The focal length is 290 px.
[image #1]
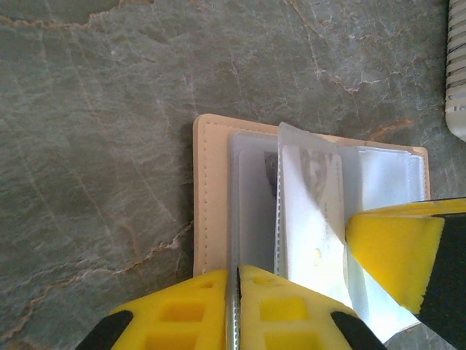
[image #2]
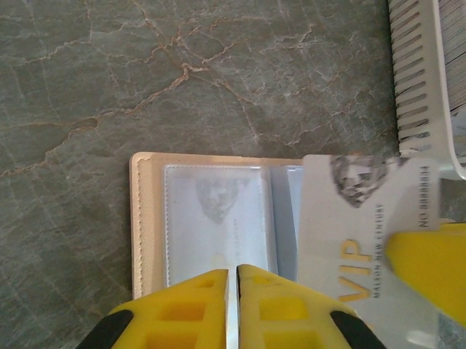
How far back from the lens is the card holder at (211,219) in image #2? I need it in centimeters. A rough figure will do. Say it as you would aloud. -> fourteen centimetres
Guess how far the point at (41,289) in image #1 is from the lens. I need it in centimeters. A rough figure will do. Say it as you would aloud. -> eight centimetres
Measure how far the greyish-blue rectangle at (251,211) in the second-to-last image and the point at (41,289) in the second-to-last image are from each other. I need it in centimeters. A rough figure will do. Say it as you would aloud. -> seven centimetres
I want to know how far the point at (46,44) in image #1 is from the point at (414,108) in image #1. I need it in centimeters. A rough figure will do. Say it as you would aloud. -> twenty-one centimetres
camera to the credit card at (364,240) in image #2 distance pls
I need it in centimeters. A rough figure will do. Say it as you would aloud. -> twelve centimetres
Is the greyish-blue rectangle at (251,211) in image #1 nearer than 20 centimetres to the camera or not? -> yes
